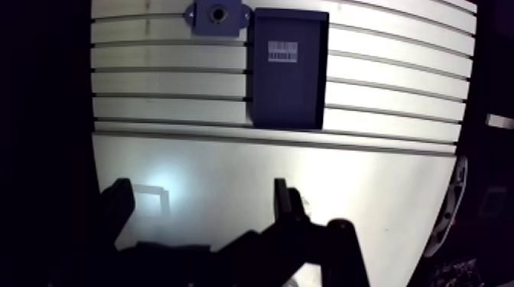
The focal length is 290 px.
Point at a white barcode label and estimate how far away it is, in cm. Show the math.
Location: (282, 49)
Edge pixels: (268, 51), (297, 51)
Apparent span = 297 - 268 = 29 px
Real span ≈ 5.0 cm
Distance = focal length · real span / apparent span = 290 · 5.0 / 29 = 50.0 cm
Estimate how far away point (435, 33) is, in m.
0.473
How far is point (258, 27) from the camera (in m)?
0.473
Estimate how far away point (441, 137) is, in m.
0.550
